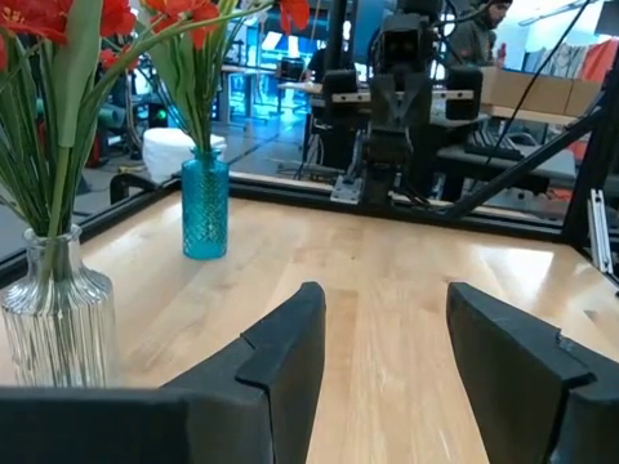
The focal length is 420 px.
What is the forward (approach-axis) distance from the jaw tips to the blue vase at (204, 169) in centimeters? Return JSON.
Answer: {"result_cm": 38.5}
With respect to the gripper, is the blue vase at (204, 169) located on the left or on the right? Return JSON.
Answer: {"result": "left"}
